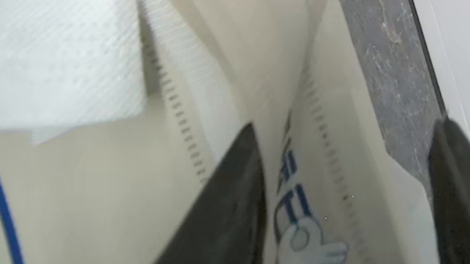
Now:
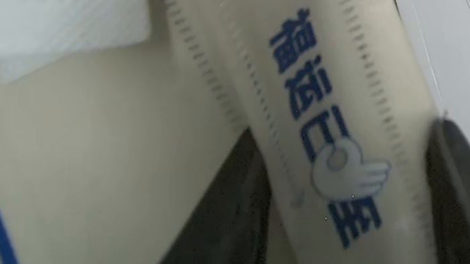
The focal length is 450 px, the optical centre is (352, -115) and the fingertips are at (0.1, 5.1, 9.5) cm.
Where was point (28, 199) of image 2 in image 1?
[44, 246]
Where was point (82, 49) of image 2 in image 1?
[89, 121]
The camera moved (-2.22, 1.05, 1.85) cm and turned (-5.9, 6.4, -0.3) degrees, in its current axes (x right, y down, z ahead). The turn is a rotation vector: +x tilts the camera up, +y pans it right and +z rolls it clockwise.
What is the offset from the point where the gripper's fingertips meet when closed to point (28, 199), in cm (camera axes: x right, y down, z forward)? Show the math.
Match in image 1: (44, 246)
Lens distortion: small
Corrected for the turn = (44, 246) rotated by (5.9, -6.4, 0.3) degrees = (-10, 200)
Shift in x = -10 - 28 = -38 px
Pixels from centre = -10 - 352 = -362 px
Depth = (focal length * move right - pixels from centre * move ahead) / shift = (450 * (-2.22) - (-362) * 1.85) / (-38) = (-999 - (-669.7)) / (-38) = -329.3 / (-38) = 8.7 cm
Right of the camera: about -6.2 cm
Down from the camera: about 5.6 cm
From the fingertips = (right, down, depth) - fingertips = (-6.2, 5.6, 8.7) - (0.1, 5.1, 9.5) = (-6.3, 0.5, -0.8) cm
Would the fingertips close on that exact spot? no
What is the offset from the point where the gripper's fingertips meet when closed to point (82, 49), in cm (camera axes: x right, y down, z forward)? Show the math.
Match in image 1: (89, 121)
Lens distortion: small
Corrected for the turn = (89, 121) rotated by (5.9, -6.4, 0.3) degrees = (31, 78)
Shift in x = 31 - 82 = -51 px
Pixels from centre = 31 - 352 = -321 px
Depth = (focal length * move right - pixels from centre * move ahead) / shift = (450 * (-2.22) - (-321) * 1.85) / (-51) = (-999 - (-593.85)) / (-51) = -405.15 / (-51) = 7.9 cm
Right of the camera: about -4.8 cm
Down from the camera: about 2.7 cm
From the fingertips = (right, down, depth) - fingertips = (-4.8, 2.7, 7.9) - (0.1, 5.1, 9.5) = (-4.9, -2.4, -1.6) cm
Would the fingertips close on that exact spot? no
